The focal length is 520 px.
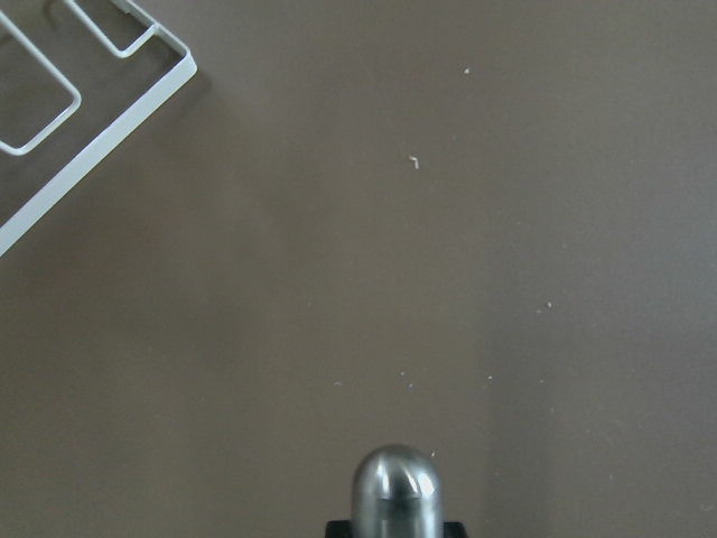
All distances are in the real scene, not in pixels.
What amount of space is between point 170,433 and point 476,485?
0.476 ft

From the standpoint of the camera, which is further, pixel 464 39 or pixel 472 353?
pixel 464 39

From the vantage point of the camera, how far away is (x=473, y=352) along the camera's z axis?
0.257 meters

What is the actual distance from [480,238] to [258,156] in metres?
0.124

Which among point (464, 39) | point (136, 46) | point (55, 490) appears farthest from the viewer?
point (464, 39)

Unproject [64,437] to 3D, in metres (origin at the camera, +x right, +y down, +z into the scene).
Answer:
(-0.137, 0.077, 0.241)

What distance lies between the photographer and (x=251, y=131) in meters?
0.277

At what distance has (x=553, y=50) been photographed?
296 mm

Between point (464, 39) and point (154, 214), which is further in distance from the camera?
point (464, 39)

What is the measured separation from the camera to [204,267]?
0.261 meters

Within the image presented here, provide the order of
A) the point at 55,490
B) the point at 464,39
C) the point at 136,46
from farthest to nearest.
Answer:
the point at 464,39, the point at 136,46, the point at 55,490

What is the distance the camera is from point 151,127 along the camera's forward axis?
275mm

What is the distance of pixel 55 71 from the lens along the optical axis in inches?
10.66

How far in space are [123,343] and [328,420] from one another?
0.106 meters

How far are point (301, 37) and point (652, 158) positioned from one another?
20.4cm

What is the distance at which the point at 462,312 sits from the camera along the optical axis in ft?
0.856

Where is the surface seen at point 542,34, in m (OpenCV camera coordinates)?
(0.105, -0.136, 0.298)

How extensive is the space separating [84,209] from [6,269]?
0.047m

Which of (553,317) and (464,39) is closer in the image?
(553,317)

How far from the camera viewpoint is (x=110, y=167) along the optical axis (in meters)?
0.270

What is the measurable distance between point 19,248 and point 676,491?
34.1cm

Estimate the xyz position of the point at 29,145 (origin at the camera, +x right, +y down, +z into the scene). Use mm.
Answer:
(-168, -65, 264)

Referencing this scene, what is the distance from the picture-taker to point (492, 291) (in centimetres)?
26.4
